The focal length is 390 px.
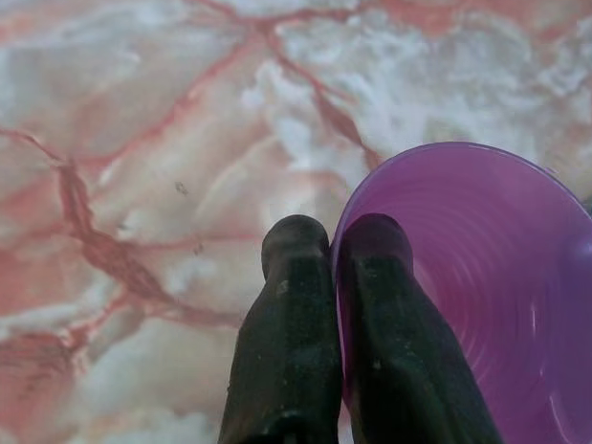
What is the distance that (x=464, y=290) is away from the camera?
0.453 ft

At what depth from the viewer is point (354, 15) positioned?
276mm

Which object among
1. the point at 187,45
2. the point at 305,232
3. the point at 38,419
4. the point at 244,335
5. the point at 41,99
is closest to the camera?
the point at 244,335

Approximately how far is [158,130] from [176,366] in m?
0.12

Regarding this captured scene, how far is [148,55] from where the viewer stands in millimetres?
233

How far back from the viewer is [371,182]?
104mm

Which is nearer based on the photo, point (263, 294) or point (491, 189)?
point (263, 294)

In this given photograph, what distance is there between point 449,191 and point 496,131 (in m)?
0.15

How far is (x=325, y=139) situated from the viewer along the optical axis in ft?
0.72

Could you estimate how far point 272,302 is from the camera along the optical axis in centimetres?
6.7

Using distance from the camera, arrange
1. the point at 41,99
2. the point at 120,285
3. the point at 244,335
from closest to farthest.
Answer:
1. the point at 244,335
2. the point at 120,285
3. the point at 41,99

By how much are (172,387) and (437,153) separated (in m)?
0.13

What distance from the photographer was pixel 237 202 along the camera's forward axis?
0.19 m

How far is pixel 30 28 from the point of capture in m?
0.23

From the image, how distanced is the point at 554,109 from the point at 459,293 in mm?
195

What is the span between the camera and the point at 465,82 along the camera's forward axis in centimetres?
25.8

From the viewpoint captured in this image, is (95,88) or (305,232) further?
(95,88)

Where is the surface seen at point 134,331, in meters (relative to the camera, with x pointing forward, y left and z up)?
(0.161, 0.068, -0.046)

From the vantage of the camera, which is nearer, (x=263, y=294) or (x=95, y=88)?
(x=263, y=294)

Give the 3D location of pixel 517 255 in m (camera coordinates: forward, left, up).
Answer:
(0.118, -0.069, -0.011)

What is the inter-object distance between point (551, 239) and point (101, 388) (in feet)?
0.54

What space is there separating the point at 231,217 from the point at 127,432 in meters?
0.10

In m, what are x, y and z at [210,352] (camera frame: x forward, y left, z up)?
(0.161, 0.036, -0.054)
